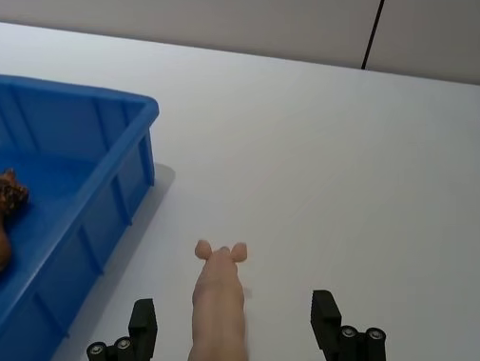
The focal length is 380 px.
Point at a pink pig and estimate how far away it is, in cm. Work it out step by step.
Location: (217, 314)
Edge pixels: (192, 314), (245, 314)
Span in pixels = 245 - 192 = 53 px
True span ≈ 2.7 cm
Distance from the camera = focal length · true span / span in pixels = 380 · 2.7 / 53 = 19.4 cm
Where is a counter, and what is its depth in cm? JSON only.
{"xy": [395, 171], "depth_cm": 34.5}
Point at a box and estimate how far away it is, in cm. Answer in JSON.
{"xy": [64, 88], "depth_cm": 29.4}
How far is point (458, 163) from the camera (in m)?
0.355
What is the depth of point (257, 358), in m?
0.226
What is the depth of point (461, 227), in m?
0.301
